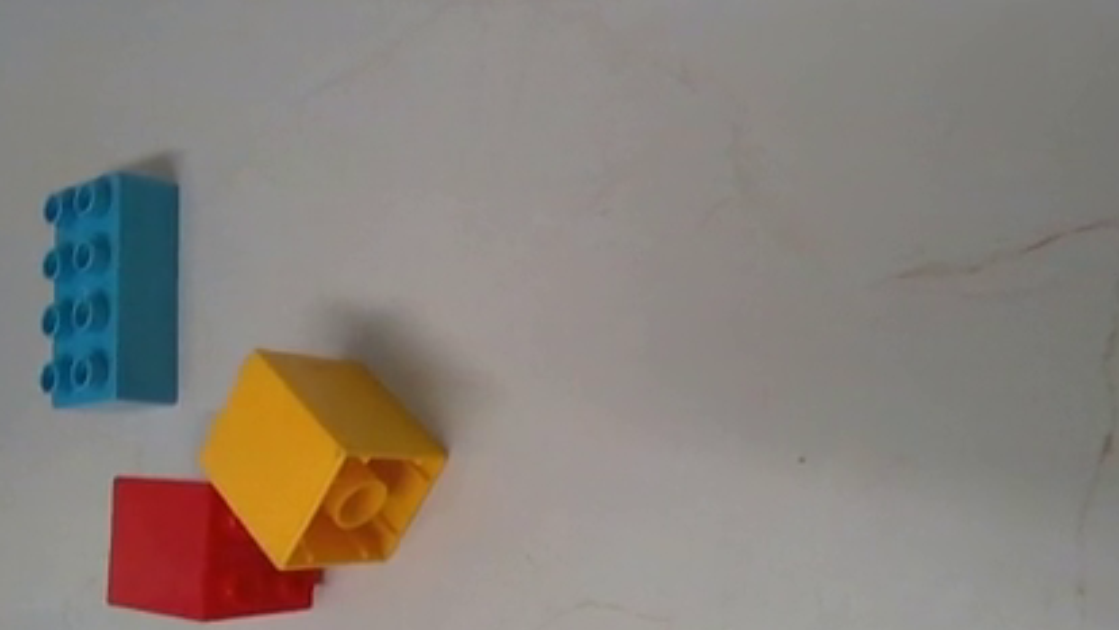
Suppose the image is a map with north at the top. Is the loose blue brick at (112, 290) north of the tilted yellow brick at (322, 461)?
yes

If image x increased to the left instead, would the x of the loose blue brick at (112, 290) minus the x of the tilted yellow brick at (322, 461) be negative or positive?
positive

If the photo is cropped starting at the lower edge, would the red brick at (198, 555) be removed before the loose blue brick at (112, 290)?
yes

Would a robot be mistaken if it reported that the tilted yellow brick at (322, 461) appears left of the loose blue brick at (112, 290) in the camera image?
yes

